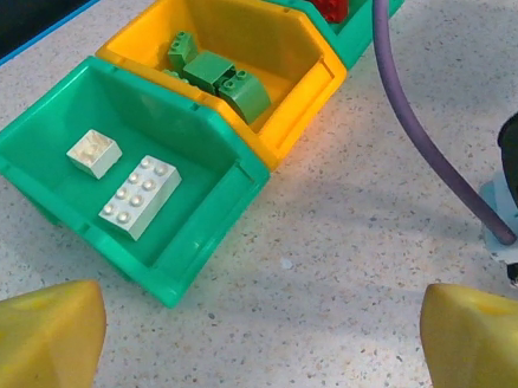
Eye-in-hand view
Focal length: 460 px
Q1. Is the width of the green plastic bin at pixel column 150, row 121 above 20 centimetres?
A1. no

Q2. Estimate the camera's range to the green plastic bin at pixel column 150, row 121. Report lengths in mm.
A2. 392 millimetres

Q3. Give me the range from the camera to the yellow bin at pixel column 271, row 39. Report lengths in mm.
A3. 416 millimetres

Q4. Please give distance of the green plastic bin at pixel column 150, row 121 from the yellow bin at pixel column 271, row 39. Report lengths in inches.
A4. 5.1 inches

